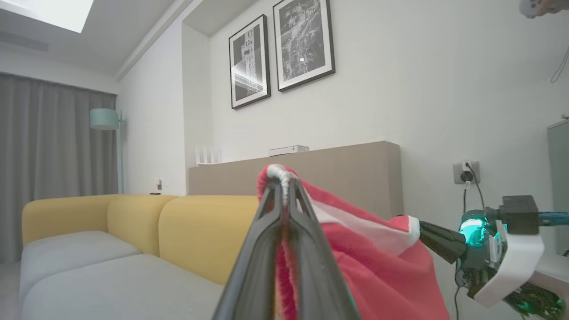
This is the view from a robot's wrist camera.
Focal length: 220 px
### Give me the range from the camera to the spot at (300, 166). (Unit: feet)
Approx. 3.6 feet.

### At what distance from the camera does the spot at (262, 134) appear, in feet?
Approx. 5.3 feet.

### How far from the camera would you say the spot at (74, 126) is, in feet?
Approx. 8.7 feet.

### What's farther from the viewpoint: the spot at (283, 126) or the spot at (43, 154)?
The spot at (43, 154).

### If I'm looking through this camera, how far away is the spot at (252, 171), in feet?
Approx. 4.3 feet.

### I'm checking: the spot at (58, 108) further than 5 feet from the camera? Reply YES or NO.
YES.

